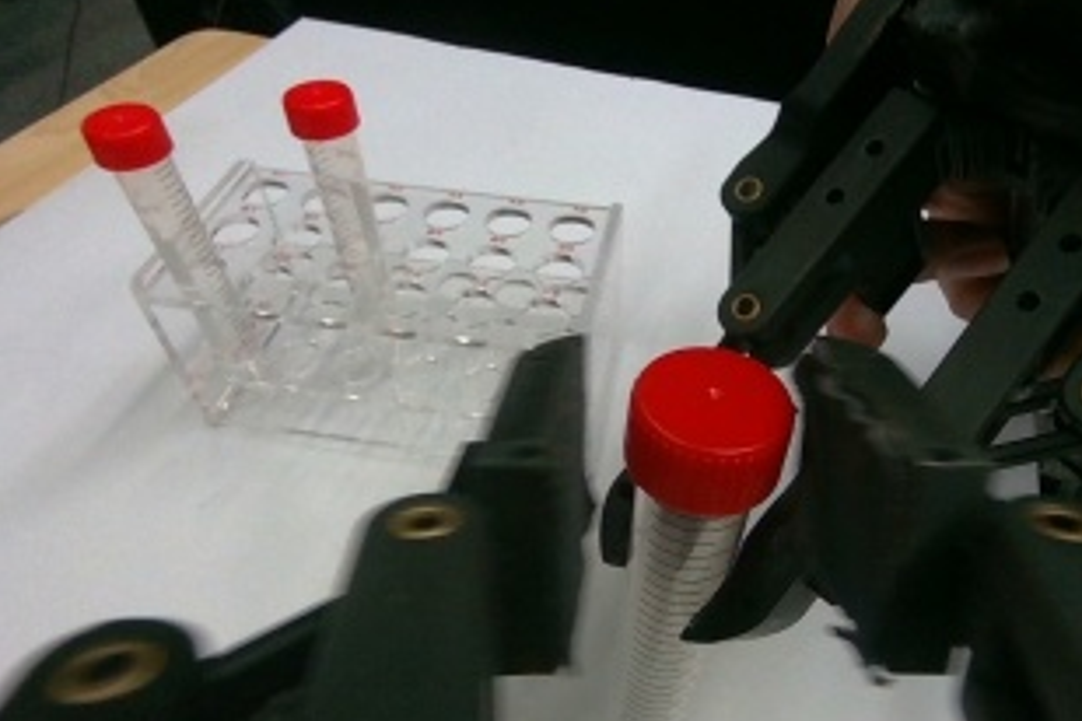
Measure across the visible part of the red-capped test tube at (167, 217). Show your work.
Physical size ~ 9.6 cm
Edges: (112, 107), (239, 361)
Apparent size = sqrt((239 - 112)**2 + (361 - 107)**2) = 284 px
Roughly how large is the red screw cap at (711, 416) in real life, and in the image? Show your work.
Physical size ~ 2.1 cm
Edges: (698, 511), (721, 352)
Apparent size = sqrt((721 - 698)**2 + (511 - 352)**2) = 161 px
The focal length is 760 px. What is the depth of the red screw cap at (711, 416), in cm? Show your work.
Distance from the camera = focal length * physical size / apparent size = 760 * 2.1 / 161 = 9.9 cm
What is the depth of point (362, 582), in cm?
6.3
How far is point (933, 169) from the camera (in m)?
0.14
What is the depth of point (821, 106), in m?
0.14
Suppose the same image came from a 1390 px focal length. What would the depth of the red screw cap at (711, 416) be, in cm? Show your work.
Distance from the camera = focal length * physical size / apparent size = 1390 * 2.1 / 161 = 18.1 cm
